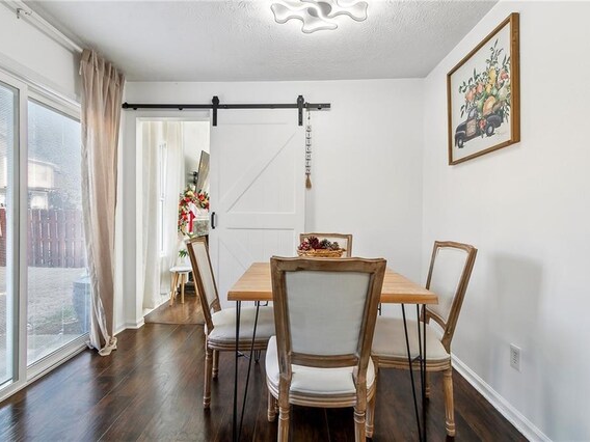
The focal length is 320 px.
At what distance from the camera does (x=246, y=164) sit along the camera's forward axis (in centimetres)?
313

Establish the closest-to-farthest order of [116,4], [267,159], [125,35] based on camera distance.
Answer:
[116,4], [125,35], [267,159]

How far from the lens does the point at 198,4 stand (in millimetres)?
1960

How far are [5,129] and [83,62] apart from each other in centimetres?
82

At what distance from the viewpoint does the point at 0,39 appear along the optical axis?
1830mm

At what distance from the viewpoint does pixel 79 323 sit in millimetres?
2639

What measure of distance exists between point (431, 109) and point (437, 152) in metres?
0.43

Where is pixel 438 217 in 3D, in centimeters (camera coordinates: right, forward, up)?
(125, 276, 3)

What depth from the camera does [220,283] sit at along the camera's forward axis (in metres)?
3.14

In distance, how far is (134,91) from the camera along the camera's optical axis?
10.4ft

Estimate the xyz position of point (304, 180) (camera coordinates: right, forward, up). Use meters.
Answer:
(0.10, 3.08, 0.40)

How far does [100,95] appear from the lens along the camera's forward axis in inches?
100

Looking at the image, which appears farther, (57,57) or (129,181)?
(129,181)

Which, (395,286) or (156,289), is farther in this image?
(156,289)

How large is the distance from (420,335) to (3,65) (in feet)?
9.14

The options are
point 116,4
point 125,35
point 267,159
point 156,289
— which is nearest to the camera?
point 116,4

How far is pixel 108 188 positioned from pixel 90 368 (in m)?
1.39

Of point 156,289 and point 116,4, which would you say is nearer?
point 116,4

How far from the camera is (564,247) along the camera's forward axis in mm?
1440

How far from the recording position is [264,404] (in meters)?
1.88

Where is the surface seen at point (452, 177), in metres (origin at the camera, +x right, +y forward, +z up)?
(1.26, 2.53, 0.34)

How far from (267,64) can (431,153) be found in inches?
65.9

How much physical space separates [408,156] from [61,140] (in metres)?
2.98
